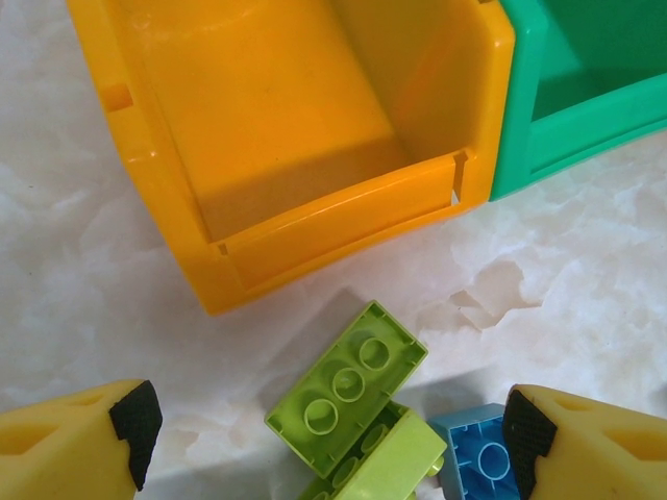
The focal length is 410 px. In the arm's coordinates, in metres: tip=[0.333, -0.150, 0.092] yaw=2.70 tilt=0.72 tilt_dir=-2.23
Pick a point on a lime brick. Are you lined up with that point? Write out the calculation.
Lime brick: pixel (350, 385)
Spot straight below the gripper: (296, 384)
Offset right in the image: about 0.022 m
Offset up in the image: about 0.000 m
Image right, in the arm's axes = (cos(yaw), sin(yaw)) = (cos(2.70), sin(2.70)) = (-0.904, 0.427)
Image up, in the arm's axes = (-sin(yaw), cos(yaw)) = (-0.427, -0.904)
Move = offset right * image right + offset up * image up = 0.022 * (-0.904, 0.427) + 0.000 * (-0.427, -0.904) = (-0.020, 0.009) m
Goal = tip + move = (0.333, -0.150) + (-0.020, 0.009) = (0.313, -0.141) m
Length of the move = sqrt((-0.020)^2 + 0.009^2) = 0.022 m
Lined up (within 0.02 m)? 0.022 >= 0.02, so no
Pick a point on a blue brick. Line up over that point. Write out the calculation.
Blue brick: pixel (474, 459)
Spot straight below the gripper: (296, 384)
Offset right in the image: about 0.067 m
Offset up in the image: about -0.027 m
Image right, in the arm's axes = (cos(yaw), sin(yaw)) = (cos(2.70), sin(2.70)) = (-0.904, 0.427)
Image up, in the arm's axes = (-sin(yaw), cos(yaw)) = (-0.427, -0.904)
Move = offset right * image right + offset up * image up = 0.067 * (-0.904, 0.427) + (-0.027) * (-0.427, -0.904) = (-0.049, 0.053) m
Goal = tip + move = (0.333, -0.150) + (-0.049, 0.053) = (0.284, -0.097) m
Length of the move = sqrt((-0.049)^2 + 0.053^2) = 0.072 m
Lined up already (within 0.02 m)? 0.072 >= 0.02, so no
